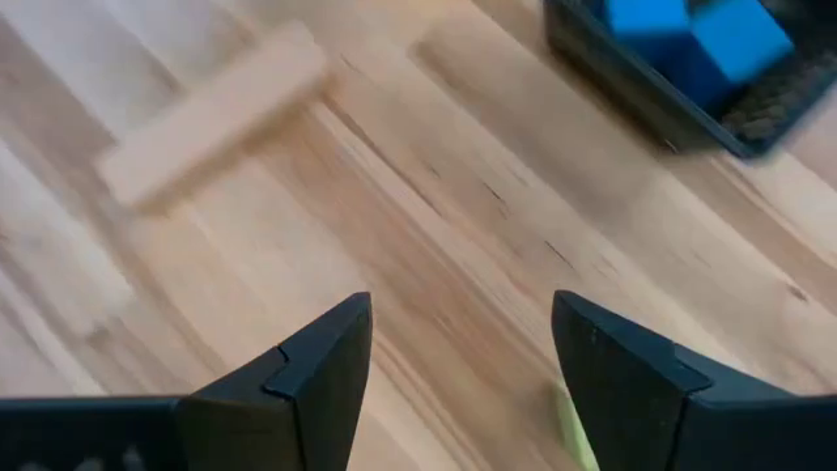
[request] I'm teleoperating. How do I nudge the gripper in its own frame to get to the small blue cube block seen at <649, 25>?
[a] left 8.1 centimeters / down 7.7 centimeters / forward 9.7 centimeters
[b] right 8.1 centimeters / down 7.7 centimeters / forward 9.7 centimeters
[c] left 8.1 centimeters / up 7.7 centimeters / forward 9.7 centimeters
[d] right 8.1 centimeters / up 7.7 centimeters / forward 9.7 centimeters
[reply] [d]
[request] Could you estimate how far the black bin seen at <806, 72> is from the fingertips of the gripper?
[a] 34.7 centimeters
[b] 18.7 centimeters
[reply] [b]
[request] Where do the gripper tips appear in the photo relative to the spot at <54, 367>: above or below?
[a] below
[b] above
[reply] [b]
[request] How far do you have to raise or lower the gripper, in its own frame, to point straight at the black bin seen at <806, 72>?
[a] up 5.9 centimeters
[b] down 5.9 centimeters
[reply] [a]
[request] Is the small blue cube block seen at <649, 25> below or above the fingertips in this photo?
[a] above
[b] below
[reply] [a]
